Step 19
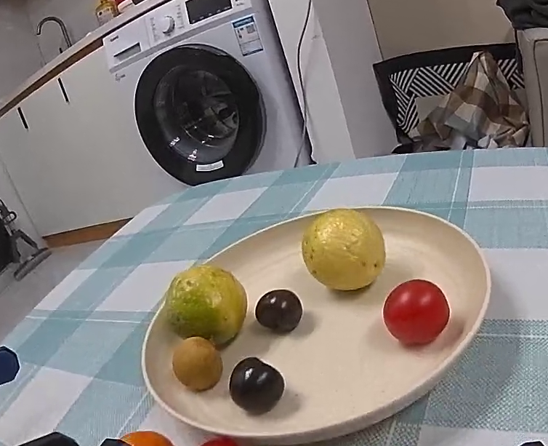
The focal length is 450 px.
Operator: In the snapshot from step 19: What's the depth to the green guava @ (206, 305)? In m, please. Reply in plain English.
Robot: From the lens, the green guava @ (206, 305) is about 0.235 m away.
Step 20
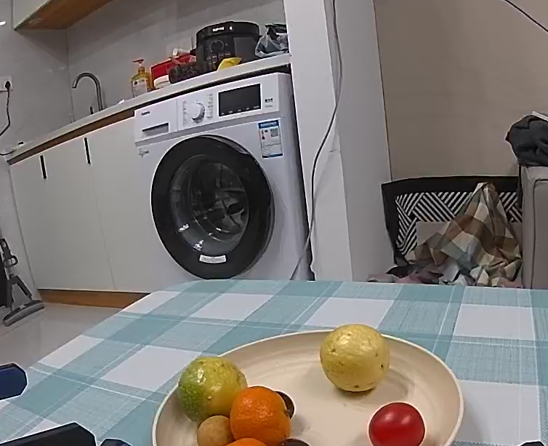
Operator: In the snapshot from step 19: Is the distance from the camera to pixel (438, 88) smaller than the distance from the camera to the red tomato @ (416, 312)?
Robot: no
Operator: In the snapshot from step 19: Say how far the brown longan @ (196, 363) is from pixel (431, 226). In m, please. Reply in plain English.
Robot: The brown longan @ (196, 363) and pixel (431, 226) are 0.163 m apart.
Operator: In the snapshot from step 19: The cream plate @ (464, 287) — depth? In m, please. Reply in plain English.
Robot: The cream plate @ (464, 287) is at a depth of 0.223 m.
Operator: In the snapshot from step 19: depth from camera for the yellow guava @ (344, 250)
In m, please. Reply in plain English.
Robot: The yellow guava @ (344, 250) lies at roughly 0.249 m from the camera.
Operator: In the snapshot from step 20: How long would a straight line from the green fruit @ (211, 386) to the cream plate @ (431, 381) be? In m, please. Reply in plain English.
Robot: A straight line from the green fruit @ (211, 386) to the cream plate @ (431, 381) would be 0.148 m long.
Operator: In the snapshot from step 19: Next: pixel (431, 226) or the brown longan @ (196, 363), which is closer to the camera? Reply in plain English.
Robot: Pixel (431, 226) and the brown longan @ (196, 363) differ in depth, and the closer of them is the brown longan @ (196, 363).
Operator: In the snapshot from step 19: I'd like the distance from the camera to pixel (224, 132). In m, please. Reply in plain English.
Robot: The z-distance from the camera to pixel (224, 132) is 1.522 m.
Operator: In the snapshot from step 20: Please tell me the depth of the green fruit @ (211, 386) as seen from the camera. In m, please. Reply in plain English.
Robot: The distance between the lens and the green fruit @ (211, 386) is 0.261 m.
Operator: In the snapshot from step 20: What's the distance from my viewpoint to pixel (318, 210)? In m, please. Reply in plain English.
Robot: The depth of pixel (318, 210) is 1.345 m.
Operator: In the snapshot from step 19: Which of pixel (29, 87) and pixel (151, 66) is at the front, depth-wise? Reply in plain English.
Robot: Depth-wise, of pixel (29, 87) and pixel (151, 66), the nearer is pixel (151, 66).
